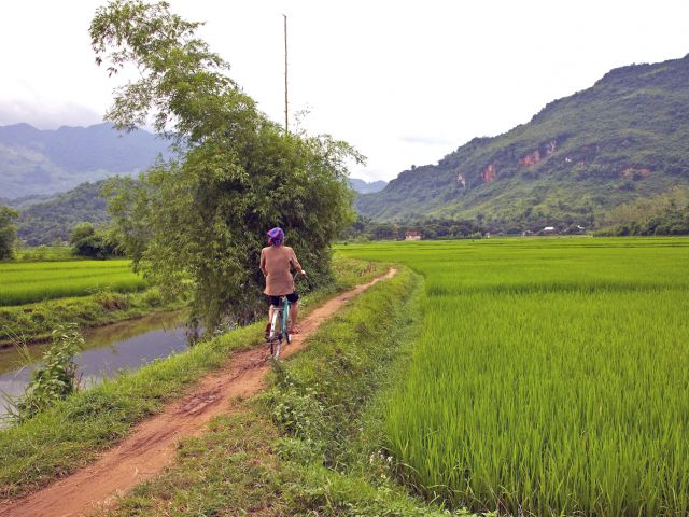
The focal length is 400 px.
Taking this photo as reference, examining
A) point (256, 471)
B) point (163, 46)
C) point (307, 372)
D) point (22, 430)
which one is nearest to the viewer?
point (256, 471)

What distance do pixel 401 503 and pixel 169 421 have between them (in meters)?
2.66

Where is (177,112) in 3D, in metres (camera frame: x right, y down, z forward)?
(-4.39, -3.83, 10.51)

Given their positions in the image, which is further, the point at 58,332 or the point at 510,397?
the point at 58,332

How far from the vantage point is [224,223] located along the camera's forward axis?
9.79m

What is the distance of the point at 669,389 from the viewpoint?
3977mm

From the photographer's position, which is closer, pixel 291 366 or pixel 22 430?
pixel 22 430

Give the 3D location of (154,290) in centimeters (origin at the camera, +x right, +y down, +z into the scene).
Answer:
(-809, 135, 1705)

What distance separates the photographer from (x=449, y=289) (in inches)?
484

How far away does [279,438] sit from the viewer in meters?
3.57

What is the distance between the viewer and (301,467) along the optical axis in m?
3.18

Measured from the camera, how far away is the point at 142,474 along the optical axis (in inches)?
126

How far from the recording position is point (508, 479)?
298cm

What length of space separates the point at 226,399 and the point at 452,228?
258ft

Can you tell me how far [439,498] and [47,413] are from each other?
4.02 m

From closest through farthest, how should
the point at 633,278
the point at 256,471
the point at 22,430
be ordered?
the point at 256,471
the point at 22,430
the point at 633,278

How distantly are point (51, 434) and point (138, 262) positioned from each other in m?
9.79

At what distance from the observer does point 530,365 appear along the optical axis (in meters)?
5.04

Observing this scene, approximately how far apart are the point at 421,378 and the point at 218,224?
667 centimetres

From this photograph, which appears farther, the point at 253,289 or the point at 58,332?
the point at 253,289

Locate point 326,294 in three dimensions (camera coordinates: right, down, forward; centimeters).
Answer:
(-53, 107, 1191)

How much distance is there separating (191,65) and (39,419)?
9067 mm

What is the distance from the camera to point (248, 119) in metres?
10.9
